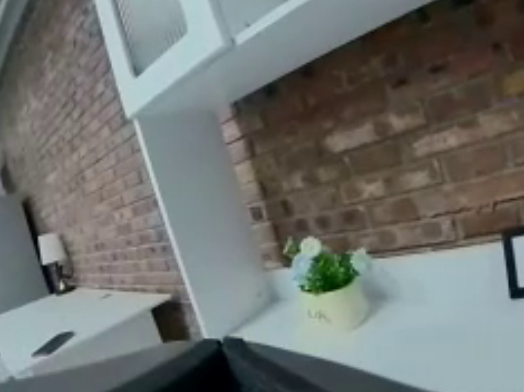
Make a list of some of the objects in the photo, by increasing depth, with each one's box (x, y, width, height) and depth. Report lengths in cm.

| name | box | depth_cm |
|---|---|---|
| green potted plant | [283, 236, 87, 96] | 56.6 |
| white table lamp | [38, 234, 31, 60] | 189.1 |

